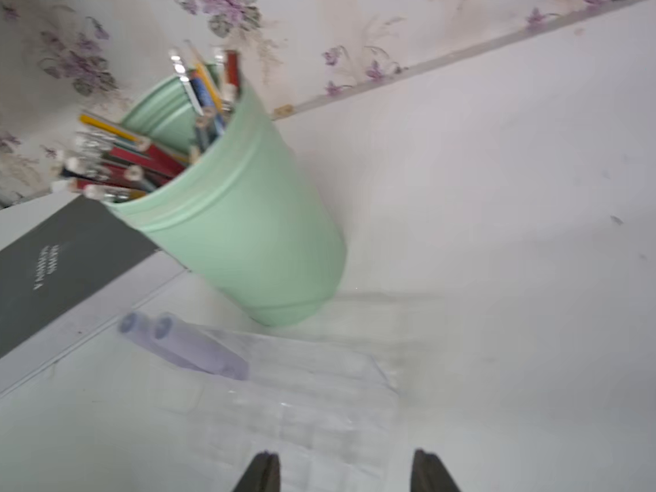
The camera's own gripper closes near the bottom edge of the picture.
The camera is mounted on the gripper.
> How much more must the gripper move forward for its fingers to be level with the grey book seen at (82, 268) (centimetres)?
That'd be 27.2cm.
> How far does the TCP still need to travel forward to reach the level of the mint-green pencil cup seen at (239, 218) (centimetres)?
The mint-green pencil cup seen at (239, 218): 14.4cm.
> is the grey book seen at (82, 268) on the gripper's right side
no
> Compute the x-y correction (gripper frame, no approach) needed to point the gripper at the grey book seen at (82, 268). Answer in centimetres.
Move 25.6cm left and 9.6cm down.
